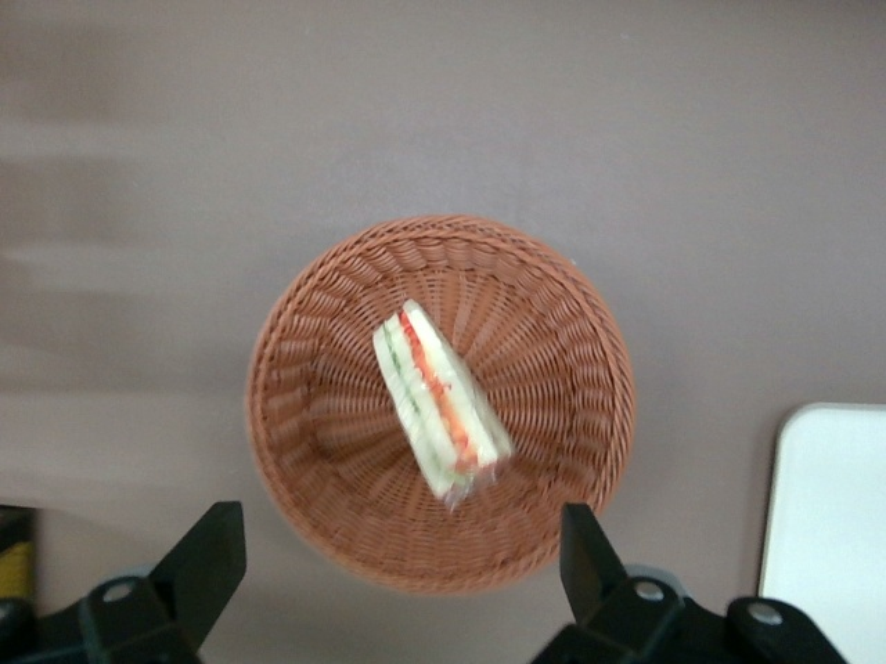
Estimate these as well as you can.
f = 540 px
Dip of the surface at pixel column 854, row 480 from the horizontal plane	0 degrees
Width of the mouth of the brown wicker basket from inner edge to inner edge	27.5cm
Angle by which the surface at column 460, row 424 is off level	40 degrees
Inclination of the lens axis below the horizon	84 degrees
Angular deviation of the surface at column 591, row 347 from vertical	25 degrees
